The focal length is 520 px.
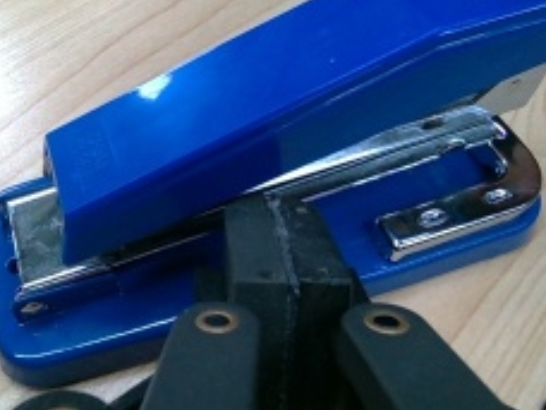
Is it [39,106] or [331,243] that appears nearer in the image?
[331,243]

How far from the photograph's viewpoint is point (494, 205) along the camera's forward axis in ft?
0.412

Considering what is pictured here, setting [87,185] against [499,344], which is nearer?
[87,185]

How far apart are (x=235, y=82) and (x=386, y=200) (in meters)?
0.051

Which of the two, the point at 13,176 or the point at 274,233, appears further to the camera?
the point at 13,176

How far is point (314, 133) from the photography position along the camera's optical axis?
0.095 meters

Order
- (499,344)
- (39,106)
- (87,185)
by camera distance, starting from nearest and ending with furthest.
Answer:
(87,185), (499,344), (39,106)

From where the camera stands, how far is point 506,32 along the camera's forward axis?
0.317 feet

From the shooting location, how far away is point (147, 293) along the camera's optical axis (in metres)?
0.107

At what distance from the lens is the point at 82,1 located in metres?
0.187

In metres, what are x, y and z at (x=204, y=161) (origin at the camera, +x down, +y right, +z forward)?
(-0.007, -0.012, 0.090)

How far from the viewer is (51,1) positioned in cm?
18.6

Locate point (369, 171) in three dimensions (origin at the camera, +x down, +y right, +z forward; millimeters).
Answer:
(-7, 22, 122)

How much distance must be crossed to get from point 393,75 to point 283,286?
48mm

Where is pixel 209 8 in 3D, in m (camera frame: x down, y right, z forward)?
(-0.071, -0.023, 0.191)

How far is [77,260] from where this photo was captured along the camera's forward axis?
0.094 m

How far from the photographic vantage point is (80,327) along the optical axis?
101 millimetres

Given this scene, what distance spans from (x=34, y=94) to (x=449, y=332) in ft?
0.442

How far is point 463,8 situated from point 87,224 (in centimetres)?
7.6

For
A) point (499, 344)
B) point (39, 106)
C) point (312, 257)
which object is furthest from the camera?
point (39, 106)

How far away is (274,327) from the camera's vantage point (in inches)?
2.47

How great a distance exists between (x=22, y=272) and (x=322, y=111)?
0.215ft

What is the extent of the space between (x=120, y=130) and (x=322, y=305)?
54mm
